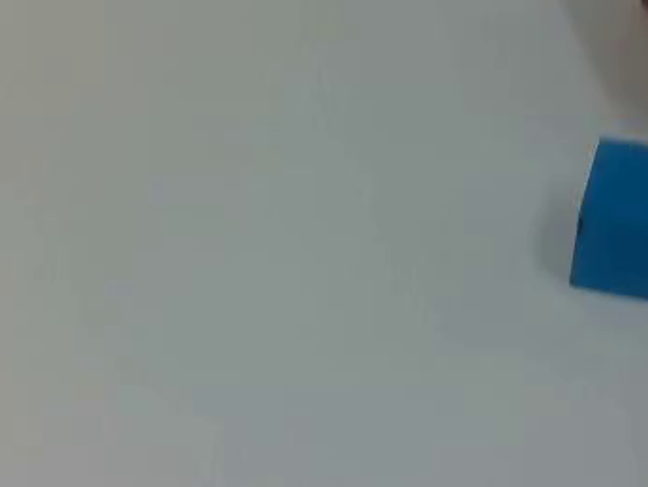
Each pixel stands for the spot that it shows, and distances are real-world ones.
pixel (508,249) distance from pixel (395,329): 7.3 cm
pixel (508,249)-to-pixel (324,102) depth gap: 8.7 cm
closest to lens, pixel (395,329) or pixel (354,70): pixel (395,329)
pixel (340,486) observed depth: 46.9 cm
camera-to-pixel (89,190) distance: 60.6 cm
